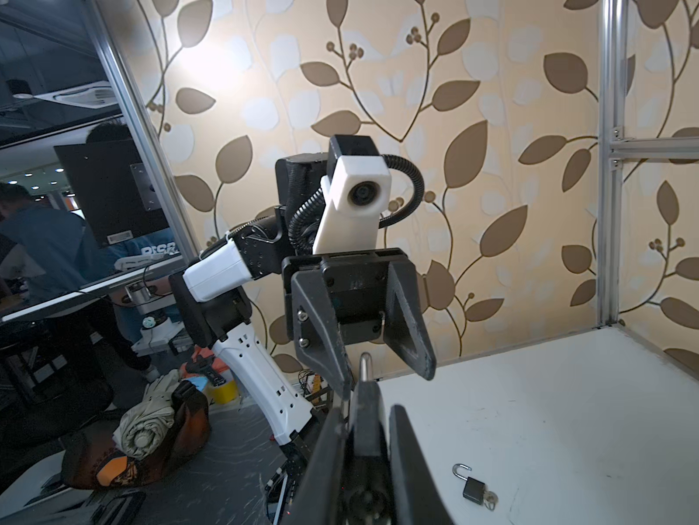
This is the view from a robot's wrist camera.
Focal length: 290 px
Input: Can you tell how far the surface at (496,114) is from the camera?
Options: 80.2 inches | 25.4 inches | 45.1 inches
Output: 25.4 inches
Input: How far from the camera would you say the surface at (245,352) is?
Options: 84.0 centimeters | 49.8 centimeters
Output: 49.8 centimeters
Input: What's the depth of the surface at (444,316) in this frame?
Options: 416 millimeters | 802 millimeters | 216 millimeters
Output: 802 millimeters
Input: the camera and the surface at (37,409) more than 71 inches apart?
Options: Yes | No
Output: No
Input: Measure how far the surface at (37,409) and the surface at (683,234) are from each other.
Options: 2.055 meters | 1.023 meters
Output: 2.055 meters
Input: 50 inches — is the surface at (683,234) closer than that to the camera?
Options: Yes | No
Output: Yes
